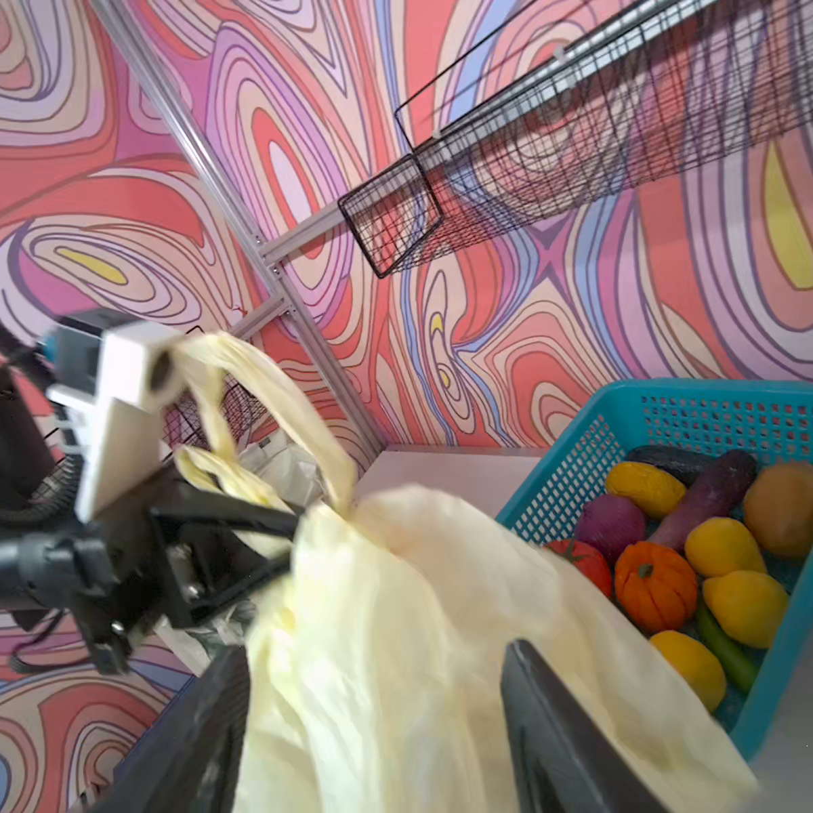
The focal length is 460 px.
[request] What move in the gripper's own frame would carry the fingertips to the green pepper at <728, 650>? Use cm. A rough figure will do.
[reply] It's 30 cm to the right, 25 cm down and 19 cm forward.
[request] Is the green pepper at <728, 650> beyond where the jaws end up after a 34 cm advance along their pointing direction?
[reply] Nope
